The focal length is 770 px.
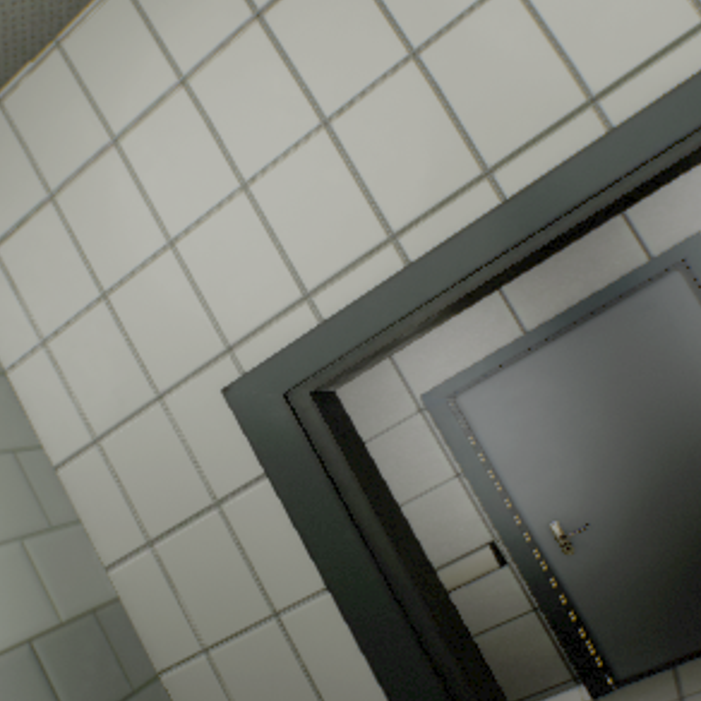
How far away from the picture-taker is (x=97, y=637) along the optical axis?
1.94m

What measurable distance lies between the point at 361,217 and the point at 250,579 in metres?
0.97

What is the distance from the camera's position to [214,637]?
6.59 ft

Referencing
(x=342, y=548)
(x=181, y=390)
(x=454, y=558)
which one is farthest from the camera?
(x=454, y=558)

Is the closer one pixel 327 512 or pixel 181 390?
pixel 327 512

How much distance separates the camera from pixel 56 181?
2.20 metres

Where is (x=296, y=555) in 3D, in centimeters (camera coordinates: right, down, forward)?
(-14, 54, 194)

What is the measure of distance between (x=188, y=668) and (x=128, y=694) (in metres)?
0.18

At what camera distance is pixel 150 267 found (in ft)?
6.88

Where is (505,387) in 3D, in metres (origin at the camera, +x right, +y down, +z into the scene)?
(0.96, 0.26, 4.93)

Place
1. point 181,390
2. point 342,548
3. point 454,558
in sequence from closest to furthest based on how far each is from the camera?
point 342,548 < point 181,390 < point 454,558

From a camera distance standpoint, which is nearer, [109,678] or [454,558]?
[109,678]

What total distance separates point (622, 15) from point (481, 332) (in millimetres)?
3316

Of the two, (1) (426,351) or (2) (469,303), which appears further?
(1) (426,351)

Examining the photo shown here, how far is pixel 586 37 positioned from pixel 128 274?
1252 millimetres

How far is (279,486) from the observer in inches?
76.5

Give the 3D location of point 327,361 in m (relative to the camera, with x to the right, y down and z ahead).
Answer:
(-0.06, 0.04, 1.91)

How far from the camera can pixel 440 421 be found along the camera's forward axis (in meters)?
5.04

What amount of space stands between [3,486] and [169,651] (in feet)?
2.13

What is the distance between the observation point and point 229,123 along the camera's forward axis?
204cm

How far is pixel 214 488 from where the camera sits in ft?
6.63

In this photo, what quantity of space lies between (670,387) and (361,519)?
10.9ft

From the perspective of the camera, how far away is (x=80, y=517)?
215 centimetres
